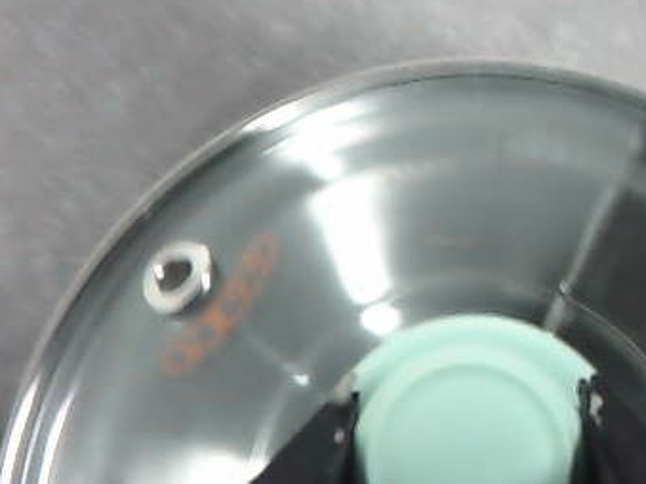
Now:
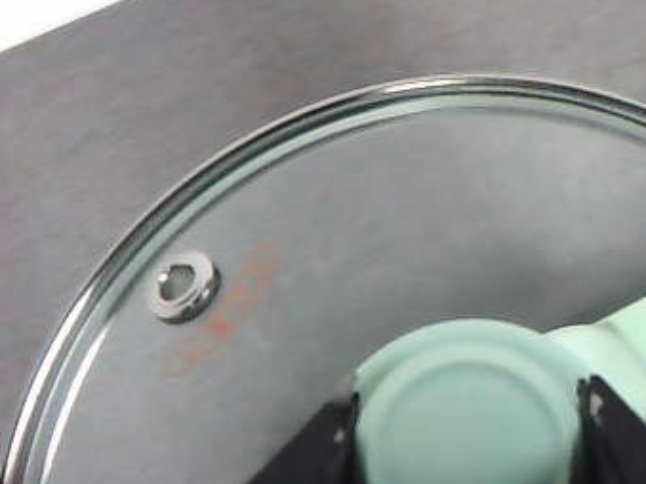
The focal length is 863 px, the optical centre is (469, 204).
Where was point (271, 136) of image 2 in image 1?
moved
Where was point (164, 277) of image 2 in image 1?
moved
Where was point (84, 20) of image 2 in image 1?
out of view
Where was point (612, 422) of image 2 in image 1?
on the gripper
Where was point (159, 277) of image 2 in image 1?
moved
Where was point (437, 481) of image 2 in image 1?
moved
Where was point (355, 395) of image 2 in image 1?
on the gripper
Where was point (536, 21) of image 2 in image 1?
out of view
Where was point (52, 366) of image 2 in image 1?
moved
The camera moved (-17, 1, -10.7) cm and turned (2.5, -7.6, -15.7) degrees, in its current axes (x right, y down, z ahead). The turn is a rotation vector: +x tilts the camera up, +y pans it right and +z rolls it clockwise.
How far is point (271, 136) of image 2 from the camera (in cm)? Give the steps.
In image 1: it moved, so can't triangulate
Depth ≈ 16.7 cm
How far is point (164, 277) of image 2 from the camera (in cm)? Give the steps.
In image 1: it moved, so can't triangulate
Depth ≈ 16.6 cm
